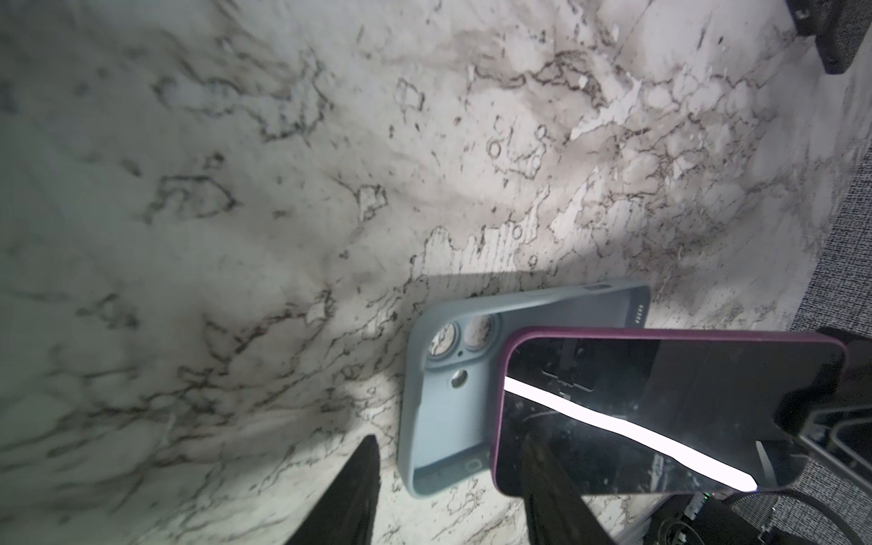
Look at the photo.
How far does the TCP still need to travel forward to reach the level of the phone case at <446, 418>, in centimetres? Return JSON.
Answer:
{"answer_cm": 2.4}
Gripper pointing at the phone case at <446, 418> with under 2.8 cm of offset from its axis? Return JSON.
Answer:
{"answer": true}
